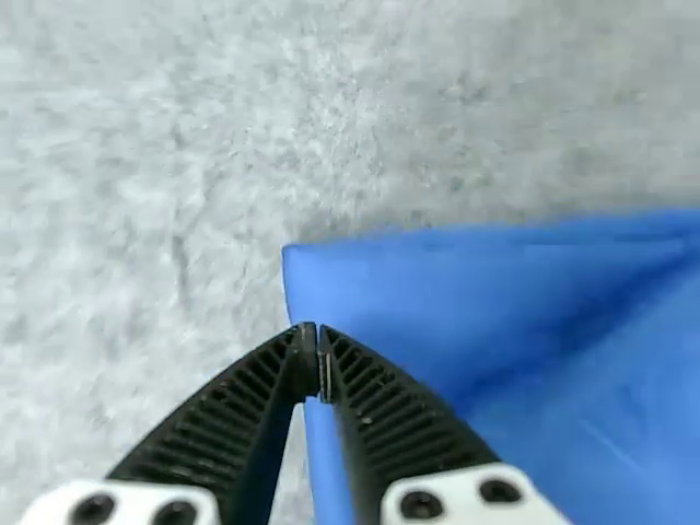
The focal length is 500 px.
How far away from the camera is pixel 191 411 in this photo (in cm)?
9.3

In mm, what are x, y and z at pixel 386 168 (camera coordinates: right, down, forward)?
(18, -30, 172)

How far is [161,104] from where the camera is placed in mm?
163

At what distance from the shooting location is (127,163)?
168 millimetres

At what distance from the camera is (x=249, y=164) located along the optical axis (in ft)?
0.557

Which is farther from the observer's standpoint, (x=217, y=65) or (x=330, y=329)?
(x=217, y=65)

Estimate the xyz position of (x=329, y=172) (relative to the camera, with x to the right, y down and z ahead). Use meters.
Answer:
(-0.002, -0.029, 0.172)

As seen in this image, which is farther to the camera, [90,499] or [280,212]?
[280,212]

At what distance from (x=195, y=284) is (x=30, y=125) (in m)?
0.075

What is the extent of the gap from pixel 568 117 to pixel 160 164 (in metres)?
0.140

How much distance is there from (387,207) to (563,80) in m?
0.072

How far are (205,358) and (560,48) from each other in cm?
16.6

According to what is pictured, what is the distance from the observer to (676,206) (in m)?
0.180

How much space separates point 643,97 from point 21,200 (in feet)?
0.705

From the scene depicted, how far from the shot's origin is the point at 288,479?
209 mm

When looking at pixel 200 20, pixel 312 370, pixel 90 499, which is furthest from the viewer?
pixel 200 20

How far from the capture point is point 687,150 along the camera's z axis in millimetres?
175

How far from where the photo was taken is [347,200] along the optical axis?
0.175m

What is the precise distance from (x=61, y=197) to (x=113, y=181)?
19mm

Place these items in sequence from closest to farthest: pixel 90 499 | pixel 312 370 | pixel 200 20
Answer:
pixel 90 499, pixel 312 370, pixel 200 20

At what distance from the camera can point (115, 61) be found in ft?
0.521

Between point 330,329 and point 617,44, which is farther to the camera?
point 617,44

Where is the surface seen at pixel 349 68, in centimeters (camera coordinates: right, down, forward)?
(0.4, -6.1, 16.3)
